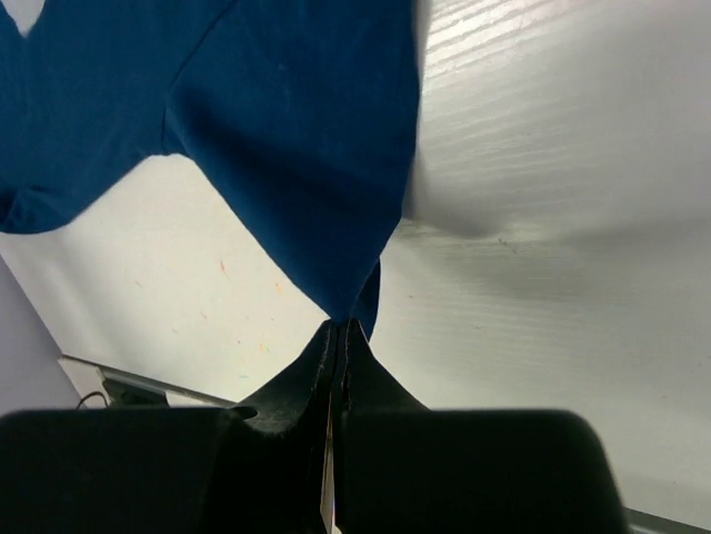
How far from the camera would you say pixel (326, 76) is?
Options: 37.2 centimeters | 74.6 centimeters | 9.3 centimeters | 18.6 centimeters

18.6 centimeters

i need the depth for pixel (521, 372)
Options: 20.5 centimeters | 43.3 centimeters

20.5 centimeters

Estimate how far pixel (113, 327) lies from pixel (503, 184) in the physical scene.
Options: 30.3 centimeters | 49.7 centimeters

49.7 centimeters

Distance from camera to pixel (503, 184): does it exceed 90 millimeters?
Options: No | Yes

Yes

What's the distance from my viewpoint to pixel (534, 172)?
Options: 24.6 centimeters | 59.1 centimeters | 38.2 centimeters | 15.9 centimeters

15.9 centimeters

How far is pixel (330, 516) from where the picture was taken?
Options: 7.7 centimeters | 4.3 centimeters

7.7 centimeters

